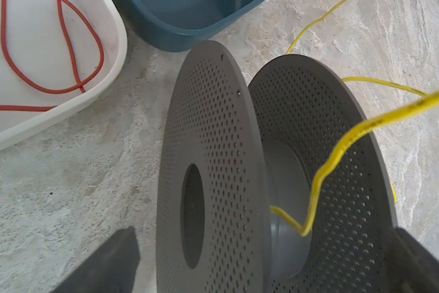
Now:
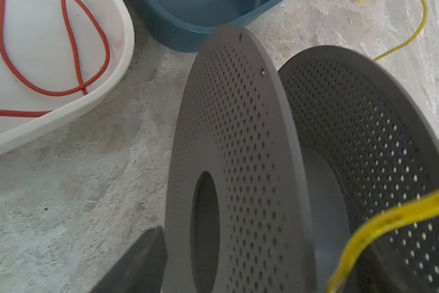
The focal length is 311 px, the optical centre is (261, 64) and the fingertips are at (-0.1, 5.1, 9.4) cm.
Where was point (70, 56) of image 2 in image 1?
[68, 58]
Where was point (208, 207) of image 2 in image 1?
[194, 192]
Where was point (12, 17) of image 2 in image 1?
[13, 23]
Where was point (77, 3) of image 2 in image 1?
[72, 9]
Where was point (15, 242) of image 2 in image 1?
[25, 222]
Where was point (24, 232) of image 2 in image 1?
[33, 214]
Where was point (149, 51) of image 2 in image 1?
[139, 52]
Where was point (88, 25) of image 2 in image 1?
[83, 30]
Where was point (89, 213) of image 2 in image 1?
[89, 196]
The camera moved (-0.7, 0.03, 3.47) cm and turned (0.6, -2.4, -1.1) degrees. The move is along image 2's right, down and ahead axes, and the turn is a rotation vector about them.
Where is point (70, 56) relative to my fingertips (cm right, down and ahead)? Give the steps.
Same point in image 1: (68, 58)
Lens distortion: small
Without the rotation = (68, 58) rotated by (-0.6, 2.4, 1.1) degrees = (86, 58)
Disparity in x = 86 - 70 = 16 px
Pixels from centre = 86 - 261 = -175 px
Depth = (focal length × move right - pixels from centre × move ahead) / disparity = (311 × (-0.7) - (-175) × 3.47) / 16 = (-217.7 - (-607.25)) / 16 = 389.55 / 16 = 24.3 cm
Right of the camera = (x - centre x) × depth / focal length = (70 - 261) × 24.3 / 311 = -14.9 cm
Down from the camera = (y - centre y) × depth / focal length = (56 - 64) × 24.3 / 311 = -0.6 cm
From the fingertips = (right, down, depth) - fingertips = (-14.9, -0.6, 24.3) - (-0.1, 5.1, 9.4) = (-14.8, -5.7, 14.9) cm
Between the fingers? no
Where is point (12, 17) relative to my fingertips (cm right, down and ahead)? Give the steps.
Same point in image 1: (13, 23)
Lens distortion: small
Without the rotation = (13, 23) rotated by (-0.6, 2.4, 1.1) degrees = (35, 23)
Disparity in x = 35 - 12 = 23 px
Pixels from centre = 35 - 261 = -226 px
Depth = (focal length × move right - pixels from centre × move ahead) / disparity = (311 × (-0.7) - (-226) × 3.47) / 23 = (-217.7 - (-784.22)) / 23 = 566.52 / 23 = 24.6 cm
Right of the camera ≈ -19.6 cm
Down from the camera ≈ -3.6 cm
From the fingertips = (right, down, depth) - fingertips = (-19.6, -3.6, 24.6) - (-0.1, 5.1, 9.4) = (-19.5, -8.7, 15.2) cm
Between the fingers? no
